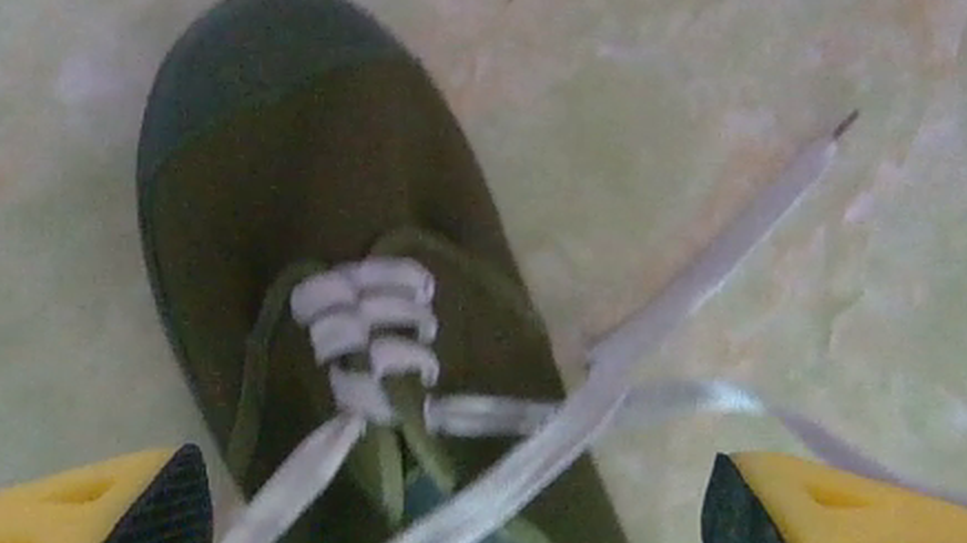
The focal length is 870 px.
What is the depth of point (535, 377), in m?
0.234
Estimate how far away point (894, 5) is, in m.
0.360
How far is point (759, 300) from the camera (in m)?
0.305
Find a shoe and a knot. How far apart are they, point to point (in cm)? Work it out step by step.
Shoe: pixel (311, 189), depth ≈ 24.3 cm
Knot: pixel (367, 313), depth ≈ 20.9 cm
Gap in the image plane ≈ 3.4 cm
Depth gap = 24.3 − 20.9 = 3.4 cm
Total distance = √(gap in the image plane² + depth gap²) = √(3.4² + 3.4²) = 4.8 cm
